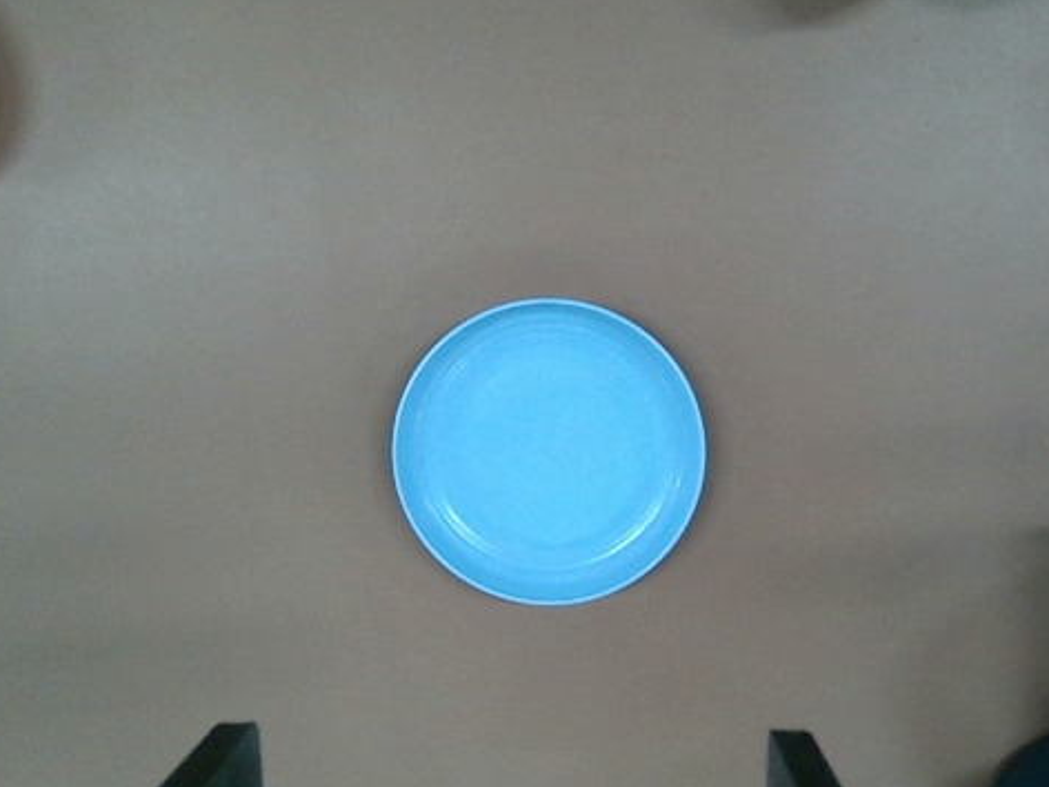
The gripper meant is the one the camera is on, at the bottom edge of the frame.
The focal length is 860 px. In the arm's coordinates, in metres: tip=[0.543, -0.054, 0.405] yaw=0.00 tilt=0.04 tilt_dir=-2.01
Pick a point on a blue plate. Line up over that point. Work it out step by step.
Blue plate: at (550, 452)
Spot straight below the gripper: (568, 433)
Offset right in the picture ≈ -0.011 m
Offset up in the picture ≈ -0.012 m
Picture right, in the arm's axes = (cos(yaw), sin(yaw)) = (cos(0.00), sin(0.00)) = (1.000, 0.000)
Picture up, in the arm's axes = (-sin(yaw), cos(yaw)) = (0.000, 1.000)
Move = offset right × picture right + offset up × picture up = -0.011 × (1.000, 0.000) + (-0.012) × (0.000, 1.000) = (-0.011, -0.012) m
Goal = tip + move = (0.543, -0.054) + (-0.011, -0.012) = (0.532, -0.066) m
Length of the move = √((-0.011)² + (-0.012)²) = 0.016 m
Lined up already (within 0.02 m)? 0.016 < 0.02, so yes
